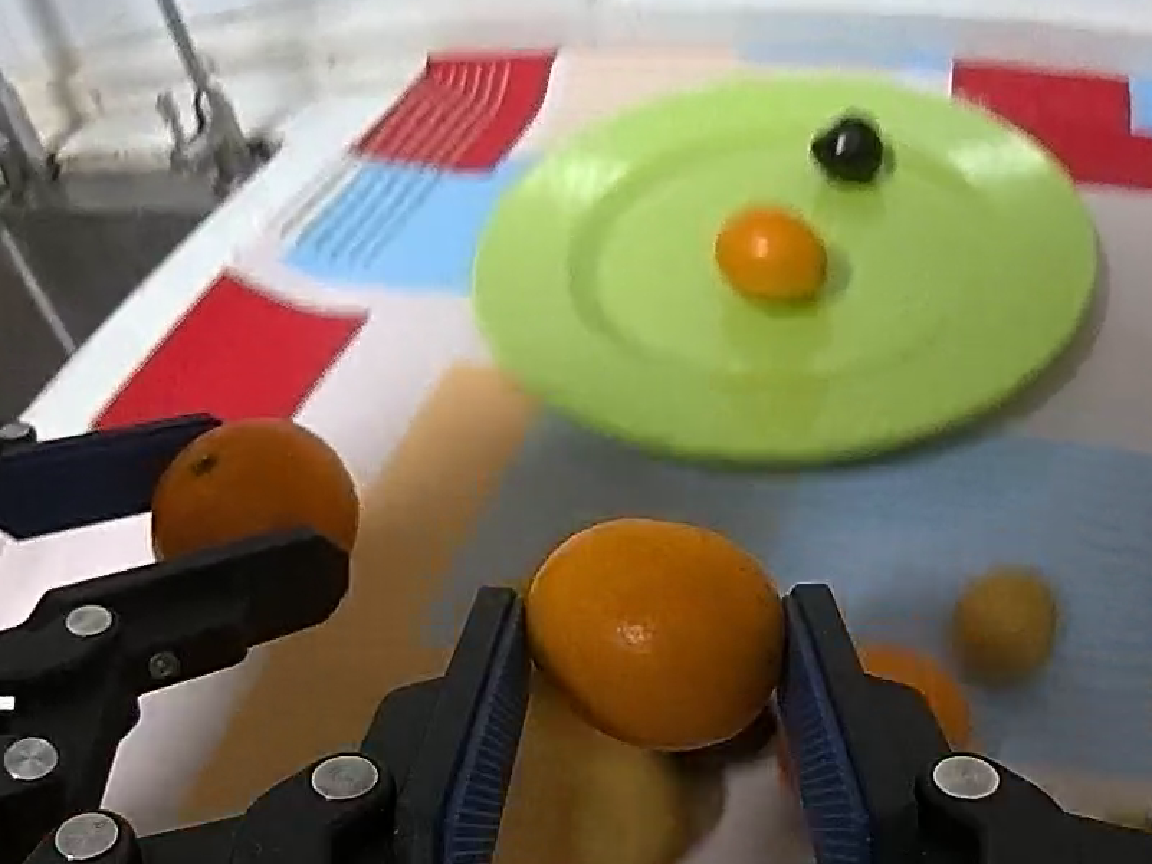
In the OpenGL convention, where the camera looks down the negative z axis, which object has a z value nearer to zero, the yellowish fruit at x=1004, y=623 or the dark fruit at x=847, y=147? -> the yellowish fruit
If the arm must approach the yellowish fruit at x=1004, y=623 from the side without crossing over the small orange fruit at x=773, y=255 in the image, should it come from the right or left? -> right
If a ripple spread out evenly in all directions from the camera, which object would it pass first, the yellowish fruit at x=1004, y=623 or the small orange fruit at x=773, y=255? -> the yellowish fruit
Is it true that the part of the green plate at x=984, y=304 is anywhere but the left half of the image? -> yes
Treated as a south-up map, would the dark fruit at x=847, y=147 lie to the north of the yellowish fruit at x=1004, y=623? -> no
